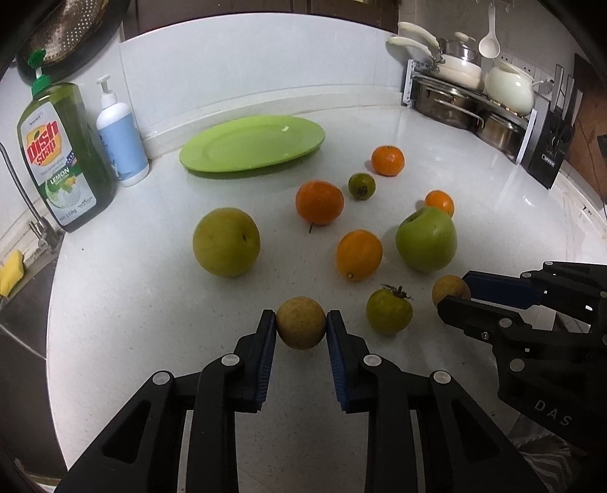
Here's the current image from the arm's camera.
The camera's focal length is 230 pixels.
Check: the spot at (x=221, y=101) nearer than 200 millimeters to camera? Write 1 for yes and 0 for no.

0

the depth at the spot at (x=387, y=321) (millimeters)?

125 millimeters

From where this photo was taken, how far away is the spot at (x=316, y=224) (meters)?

0.205 meters

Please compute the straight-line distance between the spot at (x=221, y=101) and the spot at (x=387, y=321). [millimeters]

448 millimeters

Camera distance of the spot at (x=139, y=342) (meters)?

0.133 meters

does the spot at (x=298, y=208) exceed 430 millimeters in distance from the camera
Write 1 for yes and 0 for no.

0

